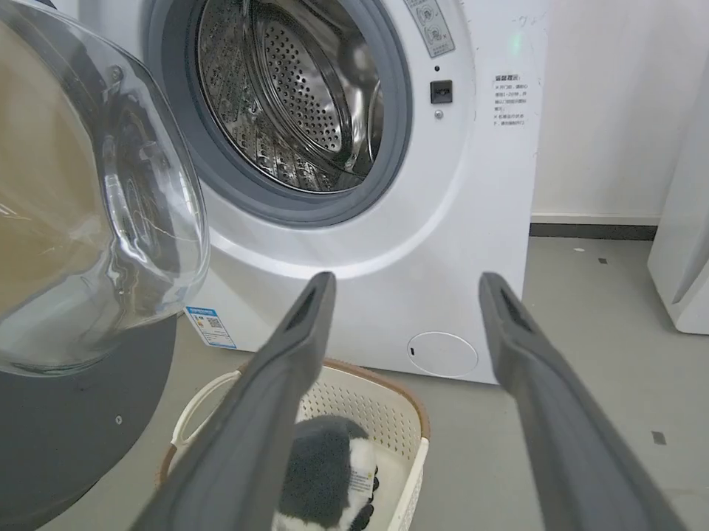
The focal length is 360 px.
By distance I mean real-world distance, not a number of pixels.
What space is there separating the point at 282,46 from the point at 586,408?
79.4 centimetres

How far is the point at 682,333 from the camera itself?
1.958 feet

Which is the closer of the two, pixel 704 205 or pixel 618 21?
pixel 704 205

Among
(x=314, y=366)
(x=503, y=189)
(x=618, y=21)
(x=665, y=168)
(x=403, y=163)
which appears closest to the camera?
(x=314, y=366)

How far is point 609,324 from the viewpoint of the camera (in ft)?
2.144

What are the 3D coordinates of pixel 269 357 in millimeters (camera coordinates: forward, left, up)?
(84, 19, -20)

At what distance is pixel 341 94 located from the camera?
0.769 meters

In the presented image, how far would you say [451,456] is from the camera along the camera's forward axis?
529 mm

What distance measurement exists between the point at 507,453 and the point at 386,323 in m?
0.264

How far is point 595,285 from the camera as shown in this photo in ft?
2.449

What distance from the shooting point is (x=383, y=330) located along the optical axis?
578 millimetres

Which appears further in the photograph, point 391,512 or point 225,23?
point 225,23

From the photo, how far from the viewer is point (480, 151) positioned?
36.1cm

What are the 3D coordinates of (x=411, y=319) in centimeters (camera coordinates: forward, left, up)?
(54.3, -8.7, -8.1)

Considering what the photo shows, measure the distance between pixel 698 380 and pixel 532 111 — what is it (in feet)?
1.833

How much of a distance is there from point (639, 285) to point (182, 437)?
0.883m

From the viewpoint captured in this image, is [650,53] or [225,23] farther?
[650,53]

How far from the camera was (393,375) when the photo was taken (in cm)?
65.4

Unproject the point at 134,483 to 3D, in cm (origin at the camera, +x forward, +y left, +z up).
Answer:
(60.8, 34.6, -34.5)

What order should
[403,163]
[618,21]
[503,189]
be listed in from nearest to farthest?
[503,189]
[403,163]
[618,21]

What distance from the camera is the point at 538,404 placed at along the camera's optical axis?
2.67 inches

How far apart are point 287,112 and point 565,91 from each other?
1.924 ft

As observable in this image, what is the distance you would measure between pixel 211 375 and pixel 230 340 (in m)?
0.086
